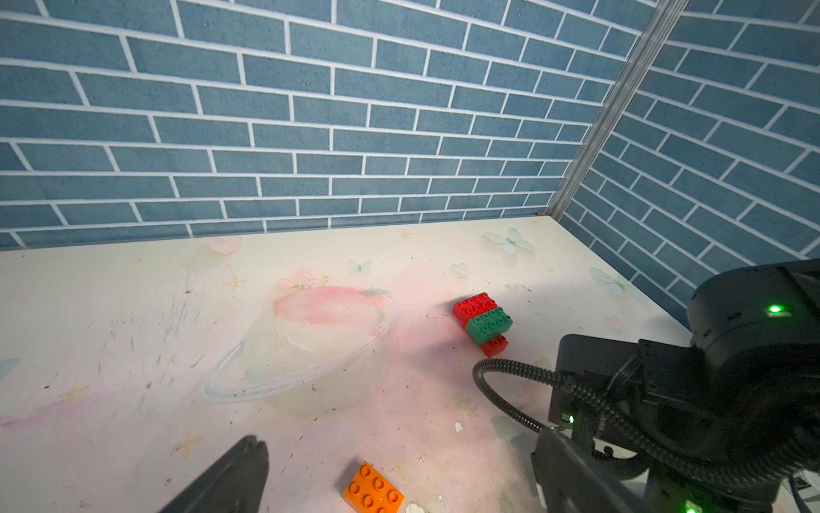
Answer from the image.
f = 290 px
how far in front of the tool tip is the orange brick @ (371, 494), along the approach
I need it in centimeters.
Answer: 8.8
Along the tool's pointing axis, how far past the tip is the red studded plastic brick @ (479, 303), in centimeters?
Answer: 30.8
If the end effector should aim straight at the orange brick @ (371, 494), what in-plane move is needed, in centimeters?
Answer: left: 2.6, down: 19.8
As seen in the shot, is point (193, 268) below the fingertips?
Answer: no
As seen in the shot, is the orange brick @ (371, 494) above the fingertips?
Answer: no
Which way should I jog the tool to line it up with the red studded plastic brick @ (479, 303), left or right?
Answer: right
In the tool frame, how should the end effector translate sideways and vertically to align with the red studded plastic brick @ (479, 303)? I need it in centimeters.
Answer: right: 12.0, down: 14.7
